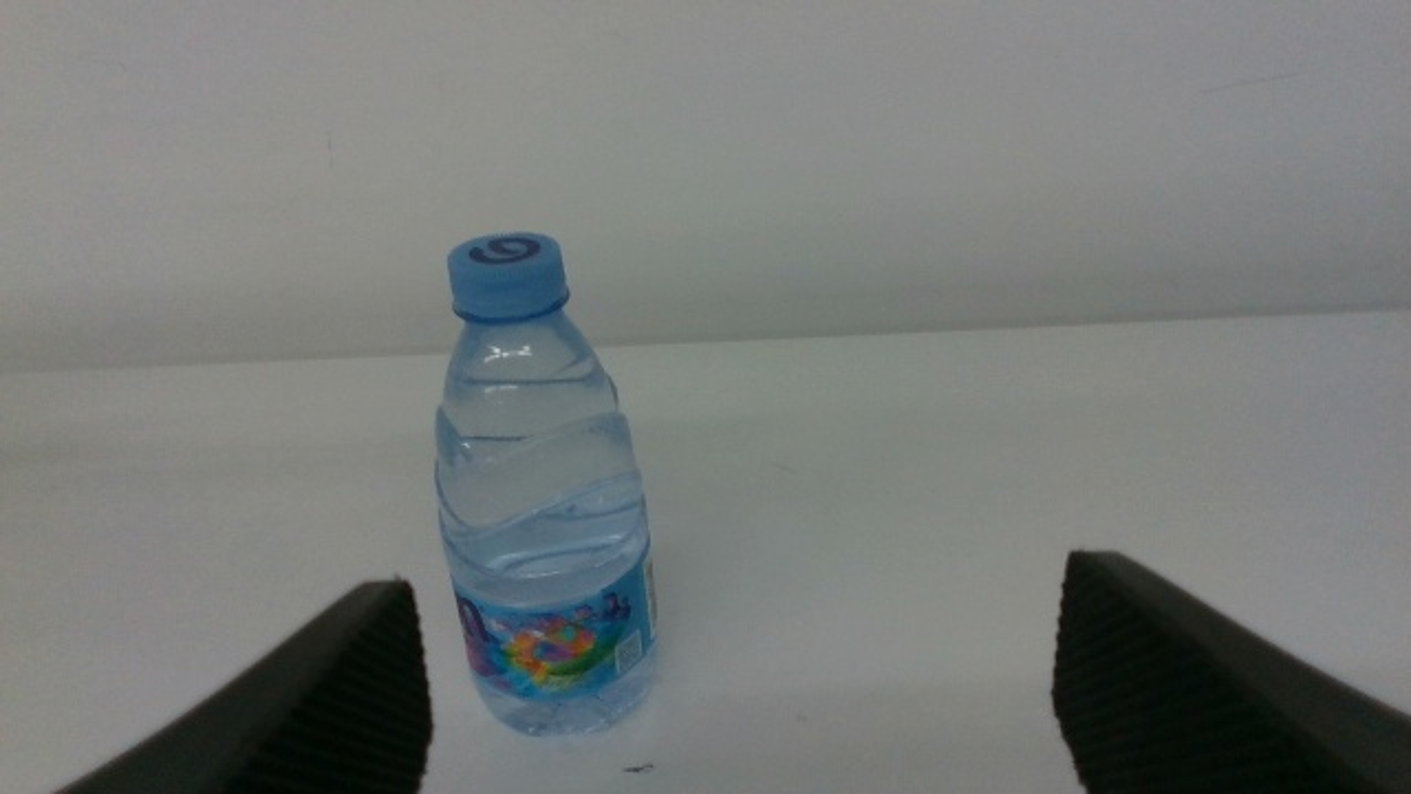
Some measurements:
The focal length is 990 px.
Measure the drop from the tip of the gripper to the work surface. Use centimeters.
16.8cm
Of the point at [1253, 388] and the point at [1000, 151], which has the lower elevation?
the point at [1253, 388]
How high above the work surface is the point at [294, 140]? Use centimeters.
11.5cm
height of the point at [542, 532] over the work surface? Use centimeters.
8.2cm
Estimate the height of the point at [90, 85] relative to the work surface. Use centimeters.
15.1cm
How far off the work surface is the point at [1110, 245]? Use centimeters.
3.0cm
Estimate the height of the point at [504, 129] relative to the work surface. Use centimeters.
11.7cm
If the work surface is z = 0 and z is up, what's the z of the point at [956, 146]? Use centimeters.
9.7cm
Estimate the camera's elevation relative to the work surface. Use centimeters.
25.3cm
